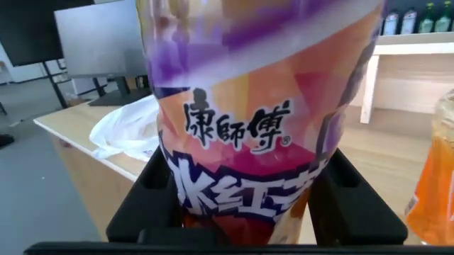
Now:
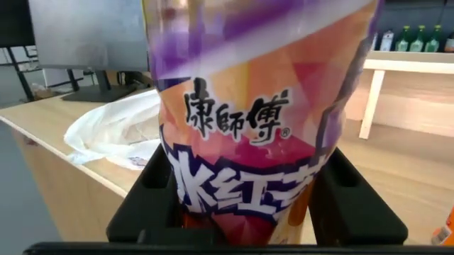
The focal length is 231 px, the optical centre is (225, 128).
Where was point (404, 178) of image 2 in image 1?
[398, 158]
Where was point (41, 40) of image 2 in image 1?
[68, 53]
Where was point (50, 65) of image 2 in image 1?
[76, 75]
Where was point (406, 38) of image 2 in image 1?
[430, 16]
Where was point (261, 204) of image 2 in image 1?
moved
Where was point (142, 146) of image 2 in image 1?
[154, 140]
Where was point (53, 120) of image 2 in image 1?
[82, 123]
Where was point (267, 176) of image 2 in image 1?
moved
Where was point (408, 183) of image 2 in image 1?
[401, 163]
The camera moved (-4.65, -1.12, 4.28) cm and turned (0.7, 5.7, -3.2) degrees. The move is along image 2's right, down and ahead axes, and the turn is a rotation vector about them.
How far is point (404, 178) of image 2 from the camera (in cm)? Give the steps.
Match in image 1: (398, 158)
Lens distortion: small
With the camera's turn undone = (398, 158) rotated by (-0.7, -5.7, 3.2) degrees = (363, 167)
Parallax in x = 363 − 404 = -41 px
Pixels from centre = 363 − 225 = 138 px
Depth = (focal length × move right − pixels from centre × move ahead) ÷ parallax = (231 × (-4.65) − 138 × 4.28) ÷ (-41) = (-1074.15 − 590.64) ÷ (-41) = -1664.79 ÷ (-41) = 40.6 cm
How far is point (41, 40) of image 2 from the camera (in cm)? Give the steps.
Match in image 1: (68, 53)
Lens distortion: small
With the camera's turn undone = (68, 53) rotated by (-0.7, -5.7, 3.2) degrees = (38, 41)
Parallax in x = 38 − 41 = -3 px, too small to triangulate
Depth ≈ 94.9 cm
